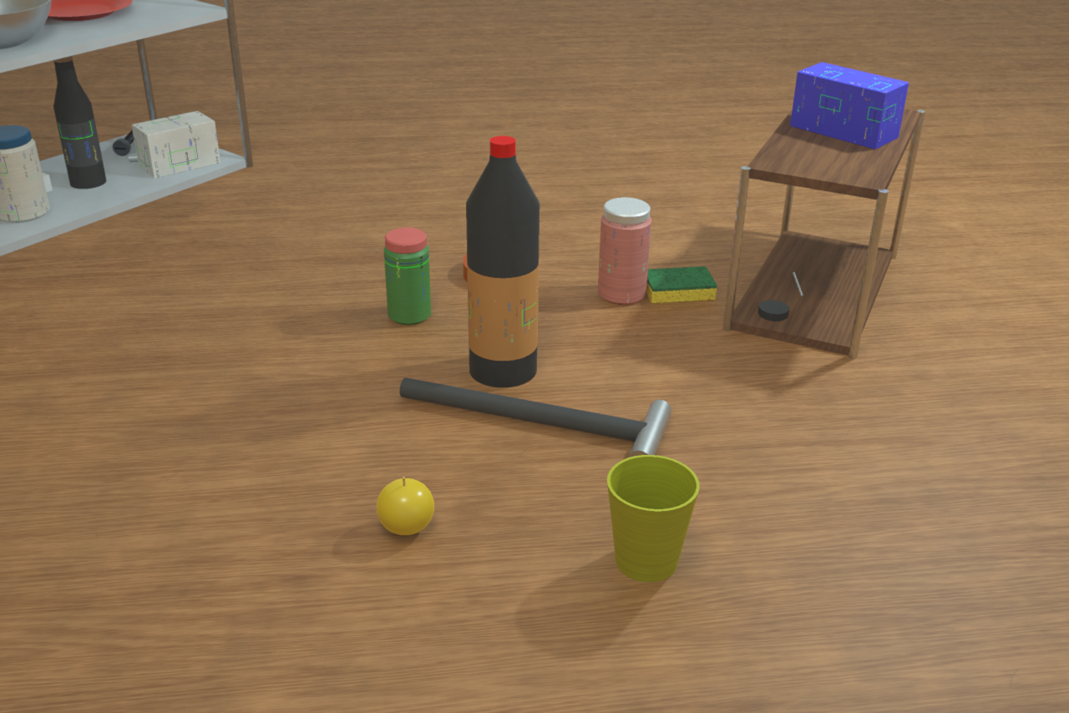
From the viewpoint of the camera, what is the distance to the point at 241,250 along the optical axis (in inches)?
68.39

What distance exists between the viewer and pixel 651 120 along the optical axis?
2.288 m

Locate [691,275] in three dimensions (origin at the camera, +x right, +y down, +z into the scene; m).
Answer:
(0.229, -0.118, 1.624)

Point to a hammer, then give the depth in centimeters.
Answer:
(548, 413), 131.8 centimeters

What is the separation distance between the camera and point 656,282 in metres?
1.604

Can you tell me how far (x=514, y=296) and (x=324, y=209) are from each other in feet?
2.141

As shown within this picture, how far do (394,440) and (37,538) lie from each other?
1.287 ft

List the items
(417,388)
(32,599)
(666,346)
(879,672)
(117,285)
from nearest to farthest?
(879,672) → (32,599) → (417,388) → (666,346) → (117,285)

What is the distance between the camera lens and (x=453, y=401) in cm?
134.8

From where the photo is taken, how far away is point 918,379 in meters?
1.435

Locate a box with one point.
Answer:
(848, 104)

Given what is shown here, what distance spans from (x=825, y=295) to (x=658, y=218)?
1.195 ft

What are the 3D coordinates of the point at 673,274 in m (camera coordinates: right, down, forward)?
(0.204, -0.121, 1.628)

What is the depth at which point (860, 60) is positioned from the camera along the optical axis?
2686 millimetres

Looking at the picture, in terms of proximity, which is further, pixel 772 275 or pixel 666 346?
pixel 772 275

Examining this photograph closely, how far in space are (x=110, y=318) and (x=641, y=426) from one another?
2.523 ft

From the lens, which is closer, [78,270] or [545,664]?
[545,664]

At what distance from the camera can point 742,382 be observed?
4.665 ft

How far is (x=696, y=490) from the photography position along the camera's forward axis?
1.066 meters
